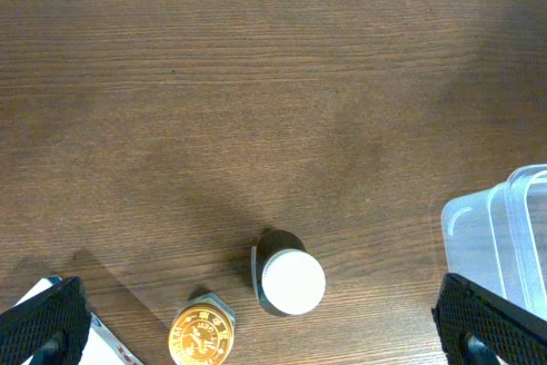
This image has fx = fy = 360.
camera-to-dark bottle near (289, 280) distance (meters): 0.175
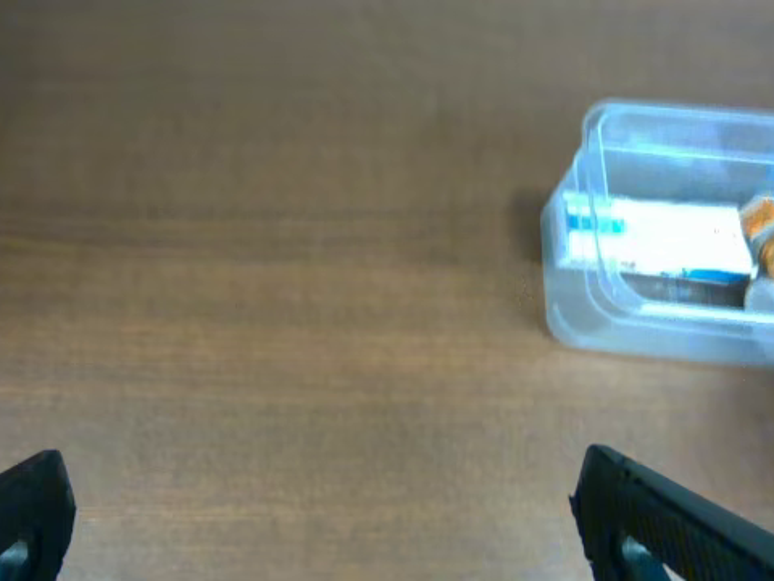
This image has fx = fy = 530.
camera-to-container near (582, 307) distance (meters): 0.315
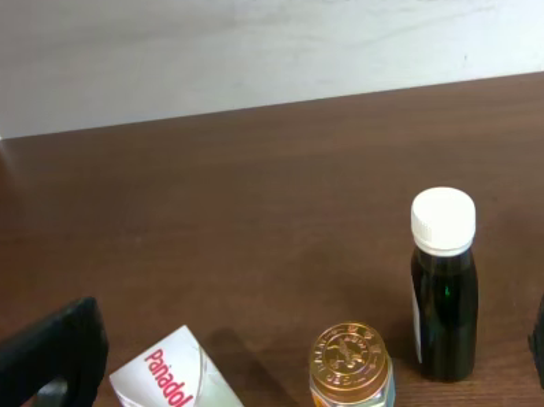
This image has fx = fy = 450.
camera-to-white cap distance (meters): 0.206
